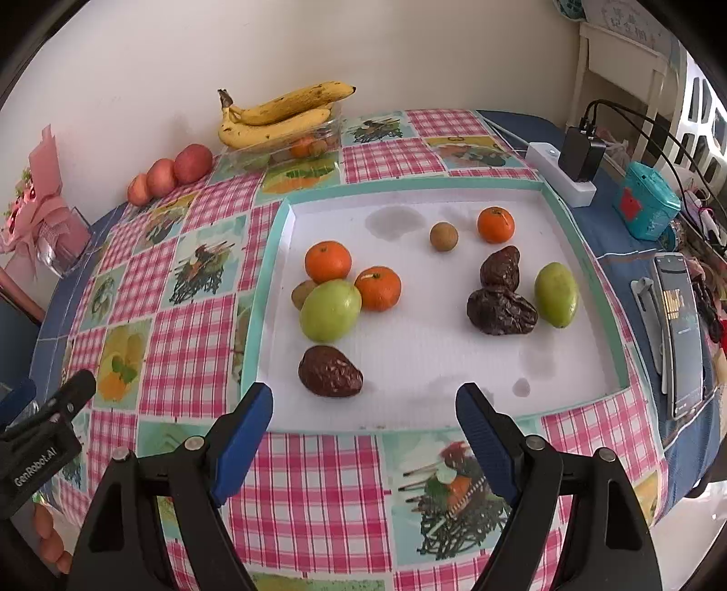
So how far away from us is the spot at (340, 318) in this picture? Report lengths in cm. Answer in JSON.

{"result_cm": 19.1}

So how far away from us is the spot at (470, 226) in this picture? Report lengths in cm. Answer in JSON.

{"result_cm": 25.5}

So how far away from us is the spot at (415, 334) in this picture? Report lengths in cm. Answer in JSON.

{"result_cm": 21.1}

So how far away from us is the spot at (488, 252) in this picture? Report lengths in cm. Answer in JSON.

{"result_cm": 23.7}

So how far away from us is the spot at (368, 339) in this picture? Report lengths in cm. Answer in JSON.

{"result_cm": 21.5}

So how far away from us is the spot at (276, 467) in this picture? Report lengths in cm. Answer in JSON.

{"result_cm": 17.8}

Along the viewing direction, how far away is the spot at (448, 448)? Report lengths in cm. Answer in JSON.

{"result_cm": 17.0}

